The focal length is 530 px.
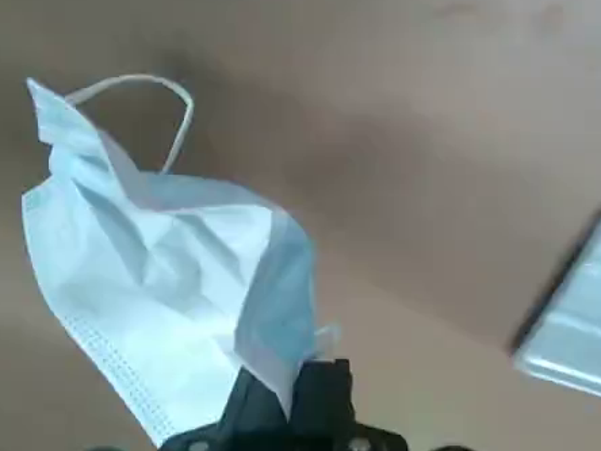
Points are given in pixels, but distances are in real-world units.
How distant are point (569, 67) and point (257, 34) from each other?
0.165 metres

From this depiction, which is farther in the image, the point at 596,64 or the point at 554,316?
the point at 554,316

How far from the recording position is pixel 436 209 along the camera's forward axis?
1.043 ft

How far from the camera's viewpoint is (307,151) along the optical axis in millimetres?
316

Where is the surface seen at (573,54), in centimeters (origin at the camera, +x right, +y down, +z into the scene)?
(13.9, -8.7, 25.7)

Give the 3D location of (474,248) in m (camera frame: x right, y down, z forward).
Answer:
(0.110, 0.015, 0.327)

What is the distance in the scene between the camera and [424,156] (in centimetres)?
30.2

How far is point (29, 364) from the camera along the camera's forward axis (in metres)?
0.482

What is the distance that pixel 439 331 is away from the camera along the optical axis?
1.206 feet

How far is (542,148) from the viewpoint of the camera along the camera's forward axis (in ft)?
0.935

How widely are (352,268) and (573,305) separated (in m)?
0.146

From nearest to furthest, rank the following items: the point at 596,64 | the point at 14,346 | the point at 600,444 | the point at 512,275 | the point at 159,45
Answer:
the point at 596,64, the point at 159,45, the point at 512,275, the point at 600,444, the point at 14,346

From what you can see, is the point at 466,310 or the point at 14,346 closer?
the point at 466,310

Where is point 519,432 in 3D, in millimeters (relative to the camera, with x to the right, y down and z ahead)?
(174, 165, 405)

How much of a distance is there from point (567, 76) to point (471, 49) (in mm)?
52

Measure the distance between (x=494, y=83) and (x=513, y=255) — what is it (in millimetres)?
112

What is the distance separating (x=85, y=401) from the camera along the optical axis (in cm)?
49.4

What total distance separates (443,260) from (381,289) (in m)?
0.048

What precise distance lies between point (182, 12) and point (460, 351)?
288 mm

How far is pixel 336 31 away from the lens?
0.907 ft

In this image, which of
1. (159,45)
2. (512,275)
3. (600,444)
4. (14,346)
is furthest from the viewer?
(14,346)

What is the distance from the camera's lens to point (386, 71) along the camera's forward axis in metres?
0.281

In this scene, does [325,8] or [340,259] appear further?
[340,259]
